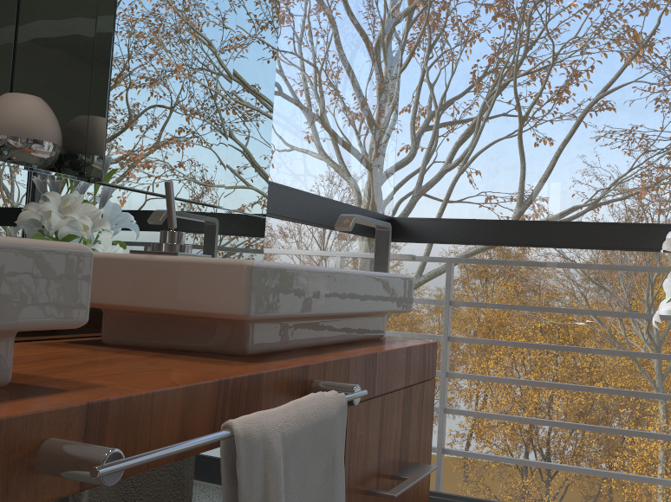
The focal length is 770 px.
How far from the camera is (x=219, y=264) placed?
1.12 m

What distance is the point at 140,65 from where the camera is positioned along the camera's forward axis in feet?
4.78

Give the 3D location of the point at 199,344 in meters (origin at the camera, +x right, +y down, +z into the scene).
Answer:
(-0.21, 0.15, 1.22)

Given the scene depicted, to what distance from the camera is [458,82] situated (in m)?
5.27

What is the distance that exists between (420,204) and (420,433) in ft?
12.1

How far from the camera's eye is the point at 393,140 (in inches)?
201

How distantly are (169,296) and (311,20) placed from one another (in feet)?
11.5

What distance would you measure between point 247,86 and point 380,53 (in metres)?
12.1

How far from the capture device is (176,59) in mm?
1559

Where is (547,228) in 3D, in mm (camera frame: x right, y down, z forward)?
(732, -76, 2626)

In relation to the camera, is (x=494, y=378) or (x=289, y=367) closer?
(x=289, y=367)

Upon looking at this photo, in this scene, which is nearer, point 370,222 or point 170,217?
point 170,217

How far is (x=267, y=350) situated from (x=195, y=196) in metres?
0.51

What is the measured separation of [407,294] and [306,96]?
48.7 ft

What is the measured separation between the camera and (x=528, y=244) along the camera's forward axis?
2648mm

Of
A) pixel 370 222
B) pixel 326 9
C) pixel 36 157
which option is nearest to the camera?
pixel 36 157

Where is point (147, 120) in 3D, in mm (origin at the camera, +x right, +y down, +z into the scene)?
(-359, -250, 1486)

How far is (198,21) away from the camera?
1.62 m

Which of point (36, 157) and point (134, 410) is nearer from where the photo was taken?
point (134, 410)

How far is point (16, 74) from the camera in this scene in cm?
148

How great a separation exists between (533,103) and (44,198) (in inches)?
537

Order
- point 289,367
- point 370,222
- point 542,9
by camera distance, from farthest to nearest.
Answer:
point 542,9 > point 370,222 > point 289,367

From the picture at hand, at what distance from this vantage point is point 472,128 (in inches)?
652
